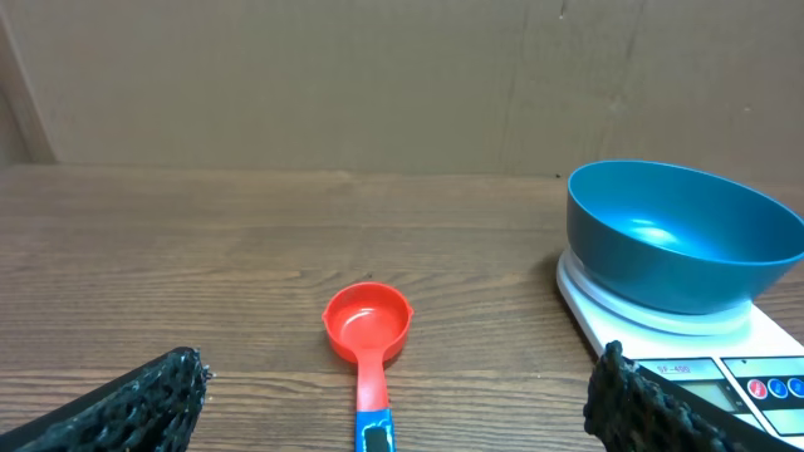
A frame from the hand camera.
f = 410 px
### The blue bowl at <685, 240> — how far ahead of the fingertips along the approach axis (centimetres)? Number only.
26.8

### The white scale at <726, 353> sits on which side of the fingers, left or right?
right

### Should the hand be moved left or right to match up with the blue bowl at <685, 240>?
right

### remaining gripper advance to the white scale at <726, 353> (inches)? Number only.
6.1

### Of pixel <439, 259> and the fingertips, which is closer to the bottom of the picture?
the fingertips

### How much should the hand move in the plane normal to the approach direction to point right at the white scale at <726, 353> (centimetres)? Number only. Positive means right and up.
[23.6, -14.1]

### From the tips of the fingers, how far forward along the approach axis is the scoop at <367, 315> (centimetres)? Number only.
19.5

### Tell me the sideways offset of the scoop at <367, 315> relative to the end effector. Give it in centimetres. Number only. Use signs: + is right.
-2.9

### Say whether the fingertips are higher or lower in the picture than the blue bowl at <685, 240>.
lower

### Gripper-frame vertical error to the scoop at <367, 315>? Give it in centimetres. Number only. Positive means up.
-13.8

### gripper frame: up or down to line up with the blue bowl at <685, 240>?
down

